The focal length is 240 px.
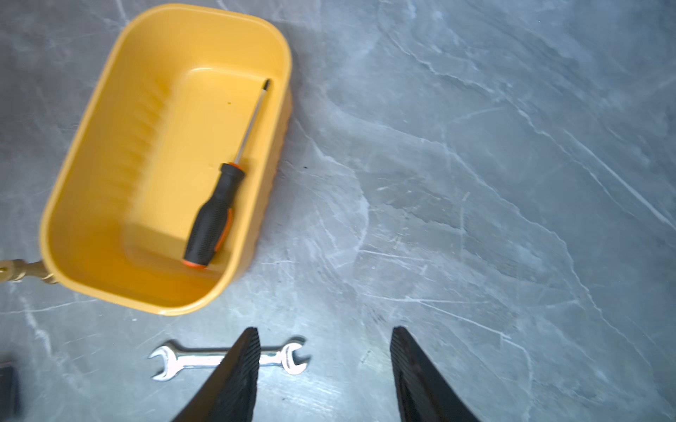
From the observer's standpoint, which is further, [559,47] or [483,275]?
[559,47]

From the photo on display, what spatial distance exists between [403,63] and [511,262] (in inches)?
9.05

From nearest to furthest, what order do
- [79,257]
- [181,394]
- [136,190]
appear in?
[79,257]
[181,394]
[136,190]

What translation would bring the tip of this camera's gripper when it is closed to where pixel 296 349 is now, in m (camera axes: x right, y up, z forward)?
(-0.032, -0.076, 0.128)

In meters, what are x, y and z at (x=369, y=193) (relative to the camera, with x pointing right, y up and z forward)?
(0.039, 0.012, 0.248)

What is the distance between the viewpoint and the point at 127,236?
244mm

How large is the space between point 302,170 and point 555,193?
0.261 m

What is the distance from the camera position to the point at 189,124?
266 mm

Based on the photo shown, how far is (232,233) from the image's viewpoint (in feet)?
0.799

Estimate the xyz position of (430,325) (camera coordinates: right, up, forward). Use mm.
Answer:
(94, -107, 224)

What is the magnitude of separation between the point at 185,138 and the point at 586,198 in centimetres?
42.5

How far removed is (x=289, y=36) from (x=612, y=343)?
0.441 metres

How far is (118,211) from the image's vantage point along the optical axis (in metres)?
0.238

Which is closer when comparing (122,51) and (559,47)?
(122,51)

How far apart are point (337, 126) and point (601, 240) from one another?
0.283 meters

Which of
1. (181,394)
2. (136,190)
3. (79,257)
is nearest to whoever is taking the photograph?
(79,257)

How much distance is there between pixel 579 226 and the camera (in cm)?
23.4

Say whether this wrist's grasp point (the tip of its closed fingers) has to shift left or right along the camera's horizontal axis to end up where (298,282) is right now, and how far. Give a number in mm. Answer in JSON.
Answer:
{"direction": "left", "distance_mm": 32}

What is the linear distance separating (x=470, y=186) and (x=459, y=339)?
13.9 centimetres

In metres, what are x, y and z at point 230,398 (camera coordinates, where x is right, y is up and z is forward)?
(-0.027, -0.049, 0.063)

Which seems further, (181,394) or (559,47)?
(559,47)

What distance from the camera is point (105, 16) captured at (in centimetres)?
30.2

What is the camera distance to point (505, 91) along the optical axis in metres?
0.262

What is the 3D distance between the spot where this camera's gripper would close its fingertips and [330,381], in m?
0.161

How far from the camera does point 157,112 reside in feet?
0.849

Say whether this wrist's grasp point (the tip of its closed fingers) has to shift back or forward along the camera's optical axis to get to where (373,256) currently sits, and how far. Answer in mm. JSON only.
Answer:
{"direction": "forward", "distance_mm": 142}

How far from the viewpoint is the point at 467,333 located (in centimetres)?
22.2
